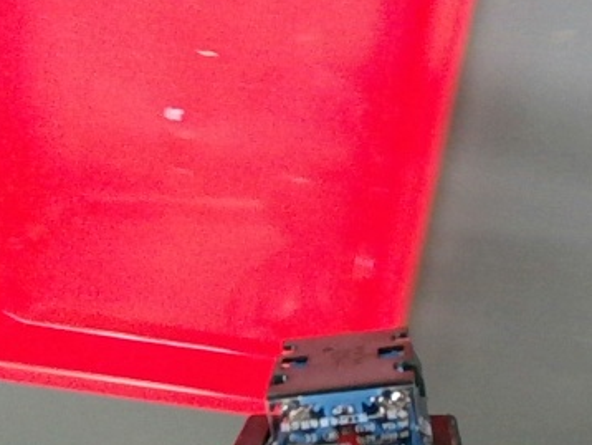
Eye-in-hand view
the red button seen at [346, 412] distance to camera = 14 cm
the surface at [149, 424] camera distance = 46 cm
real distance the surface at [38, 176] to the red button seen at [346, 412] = 29 cm
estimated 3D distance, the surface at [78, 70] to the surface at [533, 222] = 26 cm
